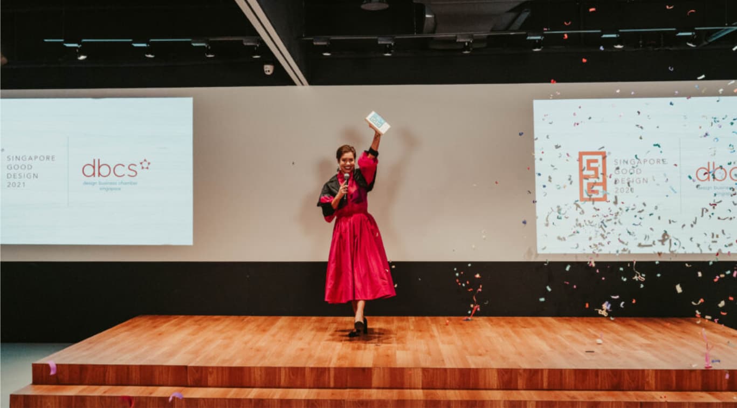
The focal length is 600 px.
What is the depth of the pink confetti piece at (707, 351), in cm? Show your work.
Endpoints: (704, 329), (708, 368)
Actual size ≈ 22.9 cm
Apparent size = √((708 − 704)² + (368 − 329)²) = 39 px
Depth = focal length × actual size / apparent size = 600 × 22.9 / 39 = 352.3 cm
